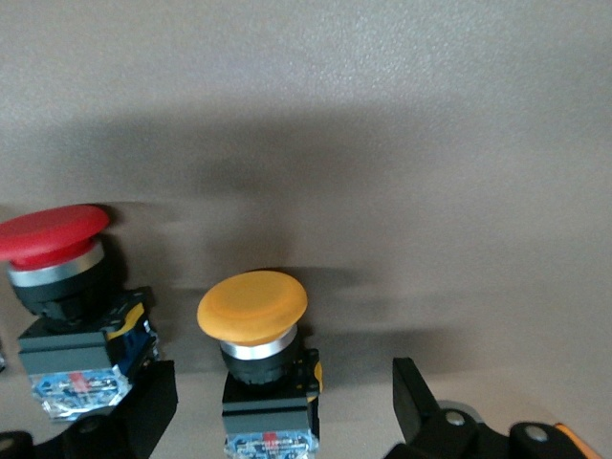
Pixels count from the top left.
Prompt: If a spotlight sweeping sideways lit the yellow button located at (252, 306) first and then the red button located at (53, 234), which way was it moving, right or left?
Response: left

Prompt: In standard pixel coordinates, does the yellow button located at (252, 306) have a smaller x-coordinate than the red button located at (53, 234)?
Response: no

